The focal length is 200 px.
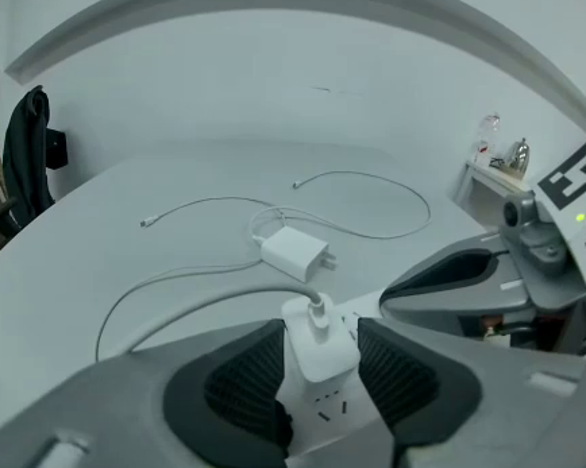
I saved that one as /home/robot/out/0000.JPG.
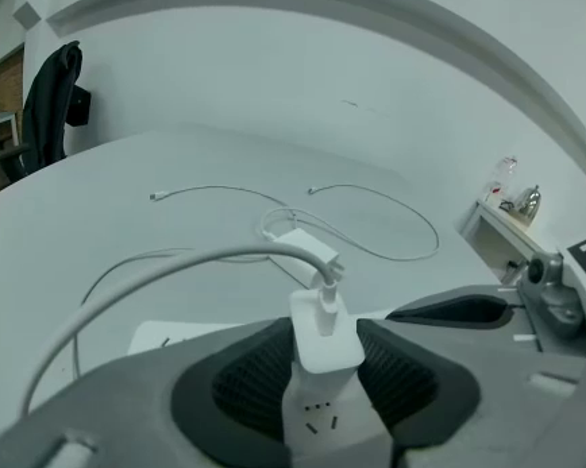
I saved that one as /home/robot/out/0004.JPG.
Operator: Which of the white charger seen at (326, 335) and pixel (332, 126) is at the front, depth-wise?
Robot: white charger seen at (326, 335)
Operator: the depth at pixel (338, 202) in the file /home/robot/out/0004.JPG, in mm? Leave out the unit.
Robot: 424
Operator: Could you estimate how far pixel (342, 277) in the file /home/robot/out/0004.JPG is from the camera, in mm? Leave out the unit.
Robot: 244
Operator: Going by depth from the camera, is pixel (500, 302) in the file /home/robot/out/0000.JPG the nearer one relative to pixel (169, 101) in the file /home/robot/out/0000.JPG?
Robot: yes
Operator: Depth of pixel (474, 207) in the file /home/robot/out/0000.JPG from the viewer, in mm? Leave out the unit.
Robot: 958
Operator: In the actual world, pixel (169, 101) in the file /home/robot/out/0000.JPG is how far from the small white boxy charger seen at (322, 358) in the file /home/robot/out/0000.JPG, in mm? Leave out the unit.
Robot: 1213
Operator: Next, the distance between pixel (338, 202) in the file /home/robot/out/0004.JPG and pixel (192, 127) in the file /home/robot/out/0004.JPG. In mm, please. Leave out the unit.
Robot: 794
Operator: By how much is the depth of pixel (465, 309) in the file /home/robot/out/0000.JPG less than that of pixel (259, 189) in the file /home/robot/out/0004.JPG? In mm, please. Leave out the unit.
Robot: 318
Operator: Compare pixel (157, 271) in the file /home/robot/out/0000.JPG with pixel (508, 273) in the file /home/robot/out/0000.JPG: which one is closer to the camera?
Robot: pixel (508, 273) in the file /home/robot/out/0000.JPG
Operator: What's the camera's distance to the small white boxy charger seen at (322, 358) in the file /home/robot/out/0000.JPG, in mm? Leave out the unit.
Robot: 99
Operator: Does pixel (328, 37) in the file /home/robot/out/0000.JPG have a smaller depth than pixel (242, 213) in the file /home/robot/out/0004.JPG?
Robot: no
